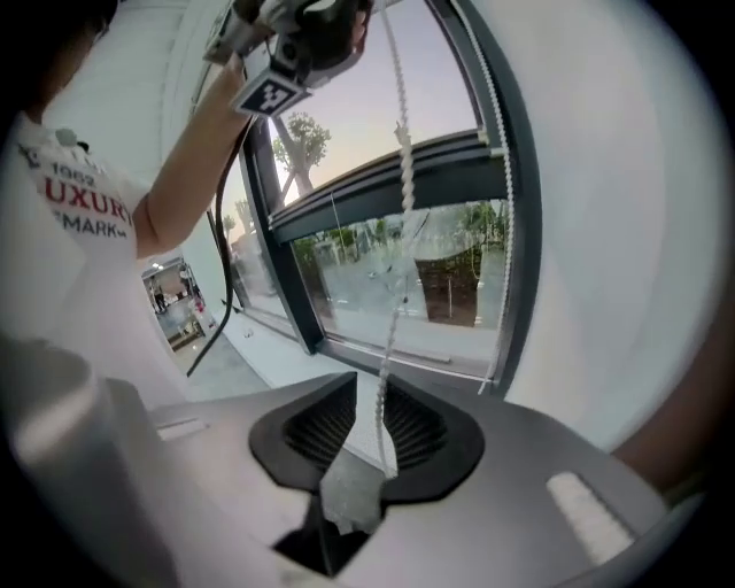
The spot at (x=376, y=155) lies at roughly 36.6 centimeters from the camera.
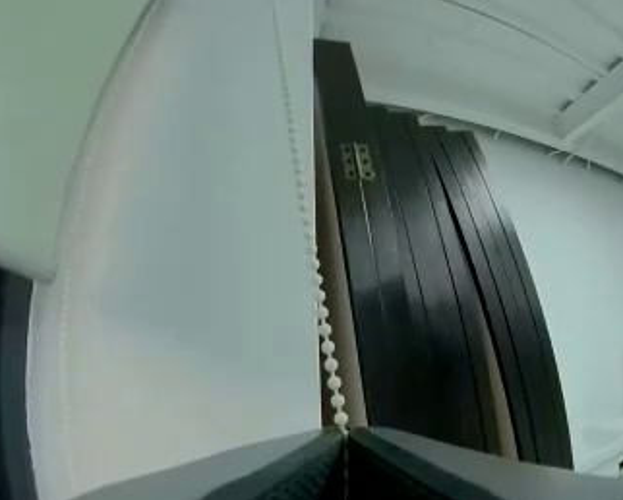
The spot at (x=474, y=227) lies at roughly 45.9 centimeters from the camera.
